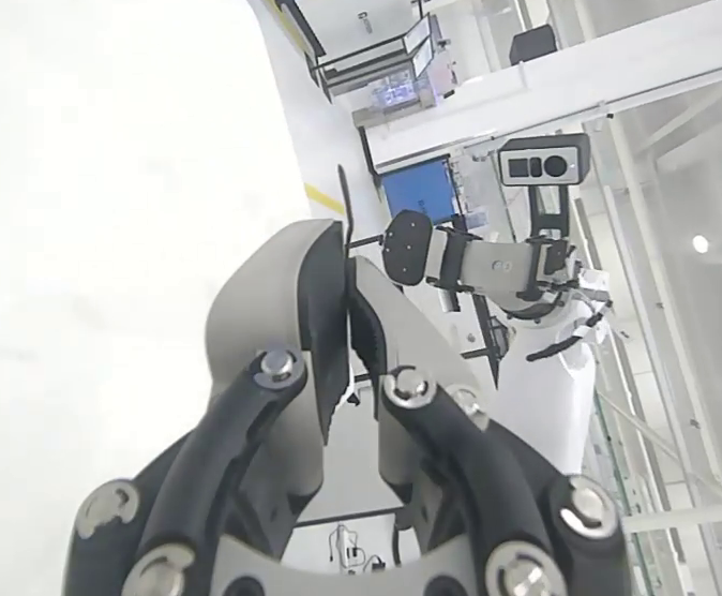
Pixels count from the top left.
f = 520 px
Operator: What's the camera's distance to the surface at x=483, y=192 in meters? Digits only.
Robot: 5.03
Operator: What's the camera's distance to the surface at x=57, y=516 in meters? Digits only.
Robot: 0.21
Operator: What's the camera's distance to the surface at x=2, y=381 in meters? Digits only.
Robot: 0.20
Operator: What's the camera's distance to the surface at x=690, y=420 in meters? Digits only.
Robot: 4.87
Operator: What's the camera's distance to the surface at x=692, y=425 in meters? Digits only.
Robot: 4.87
Operator: What's the camera's distance to the surface at x=705, y=547 in meters? Digits only.
Robot: 4.81
Operator: From where this photo was taken, how far away is the surface at x=540, y=526 in meters? Digits only.
Robot: 0.07
Operator: how far is it the surface at x=57, y=516 to the surface at x=2, y=381
[meters] Digits only.
Robot: 0.06
